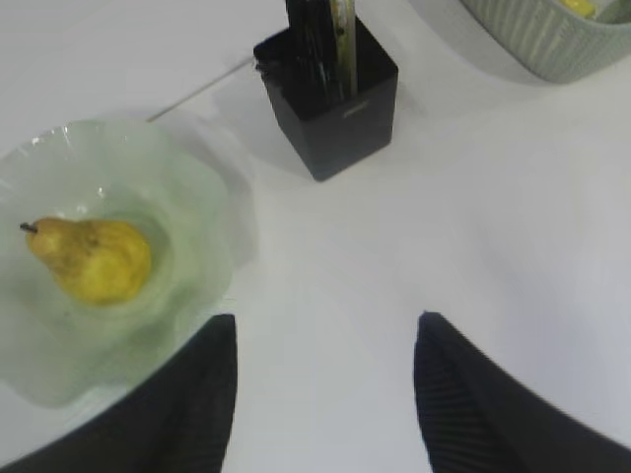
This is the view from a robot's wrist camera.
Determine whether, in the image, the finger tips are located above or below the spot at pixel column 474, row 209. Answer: below
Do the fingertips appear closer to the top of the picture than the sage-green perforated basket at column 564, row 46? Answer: no
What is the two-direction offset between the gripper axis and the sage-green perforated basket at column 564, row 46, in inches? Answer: right: 7.0 inches, then up: 2.5 inches
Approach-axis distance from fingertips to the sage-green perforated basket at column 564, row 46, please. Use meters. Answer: 0.282 meters
